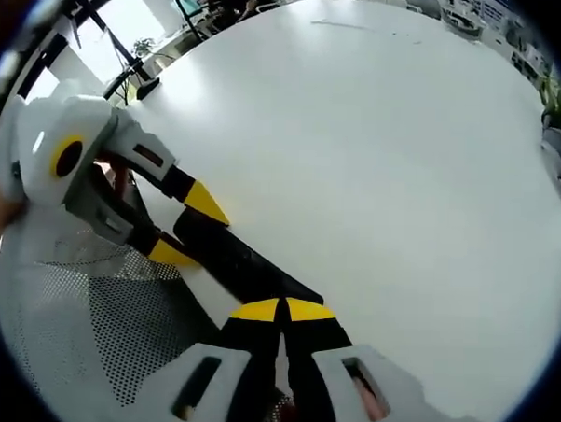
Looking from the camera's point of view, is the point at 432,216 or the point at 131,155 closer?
the point at 131,155

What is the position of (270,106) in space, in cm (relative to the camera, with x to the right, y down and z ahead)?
(-1.3, -13.4, 22.7)

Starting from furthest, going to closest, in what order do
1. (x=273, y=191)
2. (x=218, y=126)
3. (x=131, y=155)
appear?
1. (x=218, y=126)
2. (x=273, y=191)
3. (x=131, y=155)

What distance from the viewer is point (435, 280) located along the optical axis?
0.110 meters

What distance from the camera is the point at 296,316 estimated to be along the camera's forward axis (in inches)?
3.27

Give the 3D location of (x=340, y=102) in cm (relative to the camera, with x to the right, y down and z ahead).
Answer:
(7.1, -12.9, 20.0)

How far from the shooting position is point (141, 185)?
8.31 inches

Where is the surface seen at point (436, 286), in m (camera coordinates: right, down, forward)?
(0.121, 0.059, 0.109)

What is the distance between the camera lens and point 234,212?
178 mm

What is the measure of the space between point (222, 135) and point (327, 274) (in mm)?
202

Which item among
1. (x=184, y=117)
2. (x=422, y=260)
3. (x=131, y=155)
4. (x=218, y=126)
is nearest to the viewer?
(x=131, y=155)

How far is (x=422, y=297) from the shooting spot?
110 millimetres

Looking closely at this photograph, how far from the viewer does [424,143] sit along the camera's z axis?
15.3 cm

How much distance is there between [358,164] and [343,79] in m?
0.148

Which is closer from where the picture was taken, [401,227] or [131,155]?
[131,155]

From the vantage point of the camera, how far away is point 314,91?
0.219 metres

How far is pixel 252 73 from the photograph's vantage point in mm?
281

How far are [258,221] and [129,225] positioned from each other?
10.5 cm

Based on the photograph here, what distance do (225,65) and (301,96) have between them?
0.249 meters

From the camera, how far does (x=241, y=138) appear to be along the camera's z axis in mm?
218

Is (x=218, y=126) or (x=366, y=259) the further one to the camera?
(x=218, y=126)

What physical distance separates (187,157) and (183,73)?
39.6cm

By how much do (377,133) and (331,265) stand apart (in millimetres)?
137
